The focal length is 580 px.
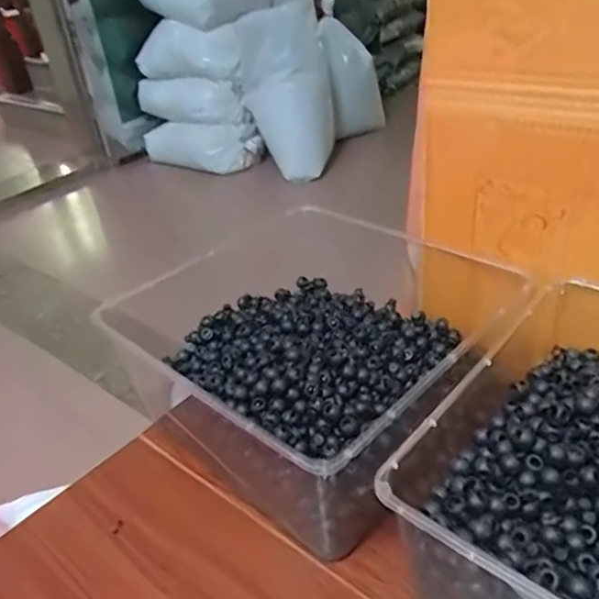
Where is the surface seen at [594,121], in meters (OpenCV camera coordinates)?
(0.231, -0.139, 0.456)

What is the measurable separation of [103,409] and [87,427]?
0.074 meters

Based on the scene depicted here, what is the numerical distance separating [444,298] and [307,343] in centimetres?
15.5

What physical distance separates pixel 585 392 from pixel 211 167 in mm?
2480

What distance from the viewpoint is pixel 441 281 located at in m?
0.601

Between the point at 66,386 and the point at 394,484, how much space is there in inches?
53.73

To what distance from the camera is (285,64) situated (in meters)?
2.683

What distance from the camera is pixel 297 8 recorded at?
2541 mm

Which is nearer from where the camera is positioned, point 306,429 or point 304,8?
point 306,429

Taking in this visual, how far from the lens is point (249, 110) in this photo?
107.30 inches

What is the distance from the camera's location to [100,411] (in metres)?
1.656

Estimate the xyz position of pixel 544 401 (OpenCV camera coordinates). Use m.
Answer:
(0.192, 0.080, 0.457)

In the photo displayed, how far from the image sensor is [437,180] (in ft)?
1.846

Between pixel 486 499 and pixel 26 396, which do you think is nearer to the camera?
pixel 486 499

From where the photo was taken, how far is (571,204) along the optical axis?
498 millimetres

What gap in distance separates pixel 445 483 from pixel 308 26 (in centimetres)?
261.9

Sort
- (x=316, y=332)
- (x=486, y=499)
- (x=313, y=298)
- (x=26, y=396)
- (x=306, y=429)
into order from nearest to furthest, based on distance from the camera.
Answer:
(x=486, y=499) → (x=306, y=429) → (x=316, y=332) → (x=313, y=298) → (x=26, y=396)

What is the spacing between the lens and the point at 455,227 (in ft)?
1.892

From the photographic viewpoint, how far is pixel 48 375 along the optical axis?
1555 millimetres

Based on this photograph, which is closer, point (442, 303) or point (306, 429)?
point (306, 429)

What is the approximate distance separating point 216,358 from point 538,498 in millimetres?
311

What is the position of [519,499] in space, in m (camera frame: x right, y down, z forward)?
(0.155, 0.141, 0.410)

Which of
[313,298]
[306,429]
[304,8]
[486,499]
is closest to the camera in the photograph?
[486,499]
